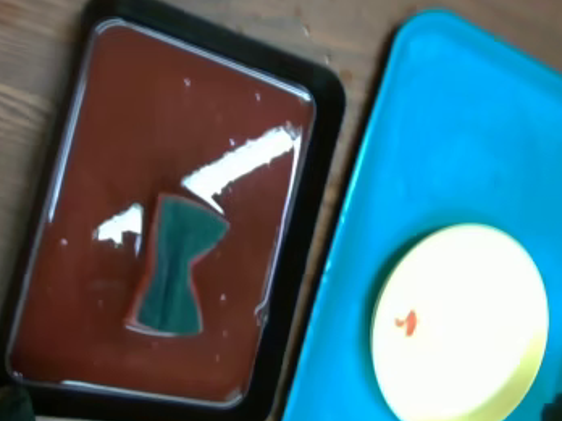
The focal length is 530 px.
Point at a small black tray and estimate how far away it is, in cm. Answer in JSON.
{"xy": [58, 400], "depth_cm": 35.0}
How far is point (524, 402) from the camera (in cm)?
50.6
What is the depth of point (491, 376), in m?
0.49
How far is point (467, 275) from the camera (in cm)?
47.1
